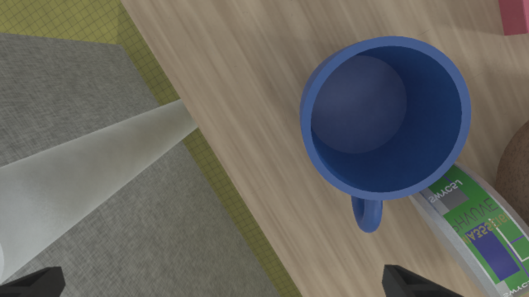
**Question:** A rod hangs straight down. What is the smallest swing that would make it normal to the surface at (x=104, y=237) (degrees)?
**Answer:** 90

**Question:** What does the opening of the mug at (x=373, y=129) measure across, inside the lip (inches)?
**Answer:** 2.9

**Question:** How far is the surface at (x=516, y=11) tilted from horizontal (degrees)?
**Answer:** 90

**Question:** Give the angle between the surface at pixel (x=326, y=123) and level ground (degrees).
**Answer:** 0

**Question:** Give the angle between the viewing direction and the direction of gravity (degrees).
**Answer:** 14

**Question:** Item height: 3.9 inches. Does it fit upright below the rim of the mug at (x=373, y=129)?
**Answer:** no

